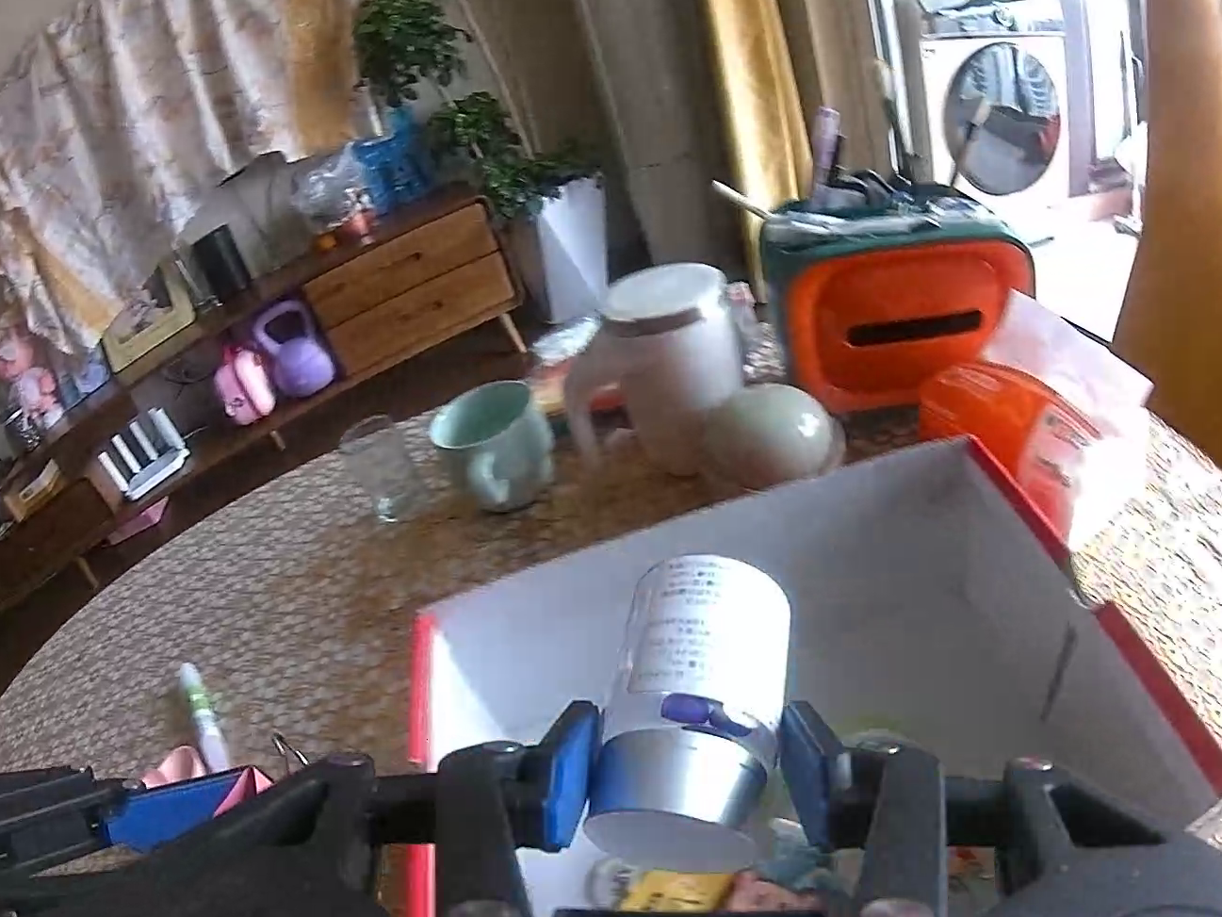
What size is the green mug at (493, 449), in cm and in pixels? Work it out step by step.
Real size ~ 8.3 cm
Opposite edges: (447, 473), (548, 423)
Size in the image = sqrt((548 - 447)**2 + (473 - 423)**2) = 113 px
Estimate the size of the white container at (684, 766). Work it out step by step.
Real size ~ 6.4 cm
Opposite edges: (663, 868), (726, 558)
Size in the image = sqrt((726 - 663)**2 + (868 - 558)**2) = 316 px
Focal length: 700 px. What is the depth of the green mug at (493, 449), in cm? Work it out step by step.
Depth = focal length * real size / size in the image = 700 * 8.3 / 113 = 51.4 cm
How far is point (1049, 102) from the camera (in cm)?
157.8
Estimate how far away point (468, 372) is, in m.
1.812
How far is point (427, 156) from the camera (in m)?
1.634
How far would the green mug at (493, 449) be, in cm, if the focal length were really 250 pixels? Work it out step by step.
Depth = focal length * real size / size in the image = 250 * 8.3 / 113 = 18.4 cm
